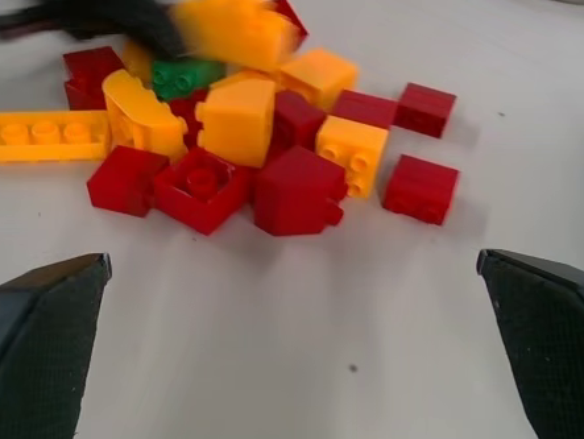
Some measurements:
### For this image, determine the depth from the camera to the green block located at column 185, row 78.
Approx. 283 mm.

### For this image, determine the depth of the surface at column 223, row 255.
Approx. 234 mm.

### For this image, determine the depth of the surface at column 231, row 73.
Approx. 295 mm.

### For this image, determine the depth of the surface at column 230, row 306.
Approx. 215 mm.

